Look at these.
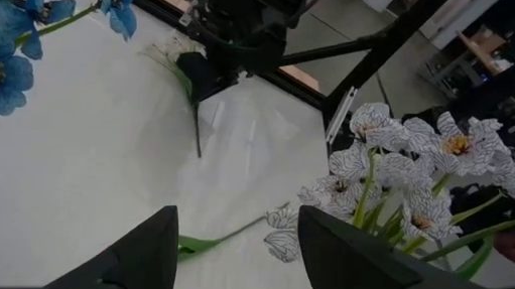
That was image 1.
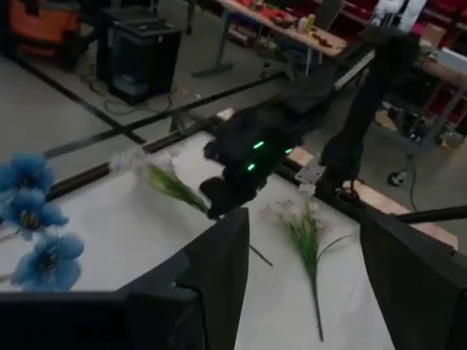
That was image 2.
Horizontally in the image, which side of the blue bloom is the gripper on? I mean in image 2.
right

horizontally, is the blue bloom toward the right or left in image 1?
left

